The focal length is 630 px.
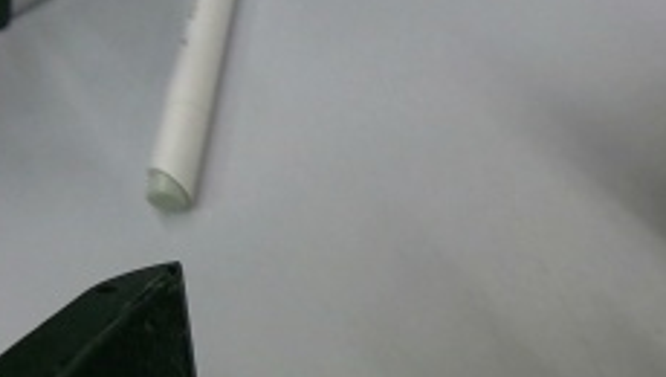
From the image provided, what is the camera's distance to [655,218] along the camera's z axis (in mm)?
138

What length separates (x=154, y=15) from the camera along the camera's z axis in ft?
0.751

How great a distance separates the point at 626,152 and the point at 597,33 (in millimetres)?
41

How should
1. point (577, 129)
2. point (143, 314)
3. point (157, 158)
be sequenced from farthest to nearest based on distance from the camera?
1. point (157, 158)
2. point (577, 129)
3. point (143, 314)

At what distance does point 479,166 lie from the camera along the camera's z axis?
16.0cm

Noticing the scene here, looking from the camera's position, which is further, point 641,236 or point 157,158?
point 157,158

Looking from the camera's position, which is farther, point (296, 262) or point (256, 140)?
point (256, 140)

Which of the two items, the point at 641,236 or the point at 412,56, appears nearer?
the point at 641,236

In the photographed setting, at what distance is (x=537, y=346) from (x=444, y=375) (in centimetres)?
2.1

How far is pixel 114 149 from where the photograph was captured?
0.655ft

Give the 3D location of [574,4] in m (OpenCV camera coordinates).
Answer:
(0.071, -0.054, 0.181)

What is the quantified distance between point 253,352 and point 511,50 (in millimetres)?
108

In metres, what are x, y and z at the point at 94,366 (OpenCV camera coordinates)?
(-0.026, 0.020, 0.072)

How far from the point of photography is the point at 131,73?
0.216 m

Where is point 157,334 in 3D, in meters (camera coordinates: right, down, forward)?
(-0.022, 0.019, 0.085)

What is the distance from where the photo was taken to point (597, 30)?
17.3 cm

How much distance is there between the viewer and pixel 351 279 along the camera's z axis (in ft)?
0.501

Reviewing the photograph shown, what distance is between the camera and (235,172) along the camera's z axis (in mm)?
182

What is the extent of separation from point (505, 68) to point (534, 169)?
35 mm

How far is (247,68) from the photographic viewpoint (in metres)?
0.203

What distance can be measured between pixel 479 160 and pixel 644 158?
4.1cm

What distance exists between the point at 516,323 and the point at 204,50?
12.4 cm

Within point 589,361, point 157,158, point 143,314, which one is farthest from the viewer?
point 157,158
